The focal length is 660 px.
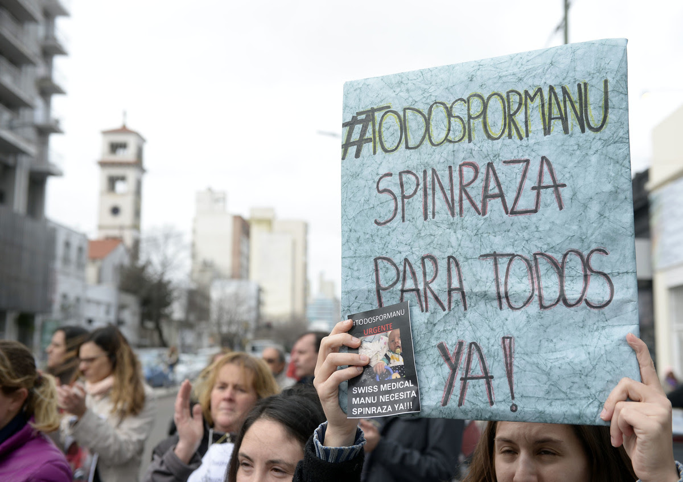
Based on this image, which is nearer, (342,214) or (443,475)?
(342,214)

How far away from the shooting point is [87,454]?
5.23 m

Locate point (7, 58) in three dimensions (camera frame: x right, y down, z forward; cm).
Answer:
(-1872, -1020, 3716)

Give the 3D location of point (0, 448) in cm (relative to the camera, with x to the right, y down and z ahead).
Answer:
(-160, 97, 312)

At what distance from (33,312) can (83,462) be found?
34454mm

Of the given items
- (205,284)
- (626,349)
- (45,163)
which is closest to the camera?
(626,349)

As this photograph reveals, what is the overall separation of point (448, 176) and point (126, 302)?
188 ft

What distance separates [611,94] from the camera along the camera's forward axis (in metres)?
1.83

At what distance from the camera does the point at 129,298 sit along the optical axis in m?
56.4

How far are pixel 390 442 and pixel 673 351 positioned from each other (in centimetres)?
1772

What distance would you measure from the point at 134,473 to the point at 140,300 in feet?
184

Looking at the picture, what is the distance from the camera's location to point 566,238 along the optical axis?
180cm

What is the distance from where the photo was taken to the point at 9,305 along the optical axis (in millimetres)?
32969

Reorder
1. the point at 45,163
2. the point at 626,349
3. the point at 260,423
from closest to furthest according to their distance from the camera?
1. the point at 626,349
2. the point at 260,423
3. the point at 45,163

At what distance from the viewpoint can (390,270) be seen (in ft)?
6.46

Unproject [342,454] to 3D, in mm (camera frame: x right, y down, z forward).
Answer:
(4, 640, 1990)

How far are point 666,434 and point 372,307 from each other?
831 millimetres

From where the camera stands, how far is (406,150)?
6.66ft

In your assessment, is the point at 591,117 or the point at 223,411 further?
the point at 223,411

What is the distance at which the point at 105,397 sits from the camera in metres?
5.09

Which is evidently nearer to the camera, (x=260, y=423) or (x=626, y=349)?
(x=626, y=349)

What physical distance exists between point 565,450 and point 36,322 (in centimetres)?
3855

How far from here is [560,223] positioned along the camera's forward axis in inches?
71.5
